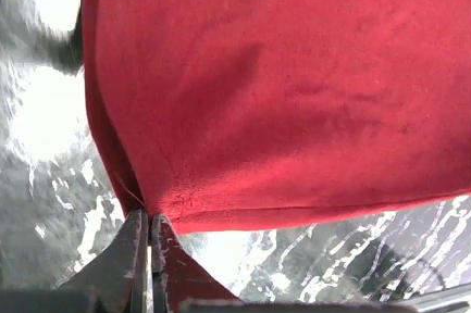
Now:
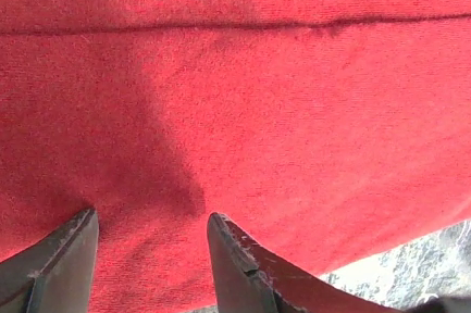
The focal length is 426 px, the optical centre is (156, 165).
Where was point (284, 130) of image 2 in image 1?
out of view
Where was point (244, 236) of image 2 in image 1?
on the gripper
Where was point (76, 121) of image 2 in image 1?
out of view
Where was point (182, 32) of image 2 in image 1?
out of view
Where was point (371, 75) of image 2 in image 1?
out of view
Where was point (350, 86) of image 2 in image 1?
out of view
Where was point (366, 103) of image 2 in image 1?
out of view
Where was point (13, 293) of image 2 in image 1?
on the gripper
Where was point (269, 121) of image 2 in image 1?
out of view
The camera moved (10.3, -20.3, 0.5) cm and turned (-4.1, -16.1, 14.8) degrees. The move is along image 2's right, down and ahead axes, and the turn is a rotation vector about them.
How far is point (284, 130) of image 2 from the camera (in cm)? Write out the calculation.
Same point in image 1: out of view, so can't triangulate
Depth by eye: about 15.9 cm
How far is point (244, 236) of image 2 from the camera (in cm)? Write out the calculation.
Same point in image 1: it moves with the camera, so can't triangulate
Depth by eye: about 11.9 cm
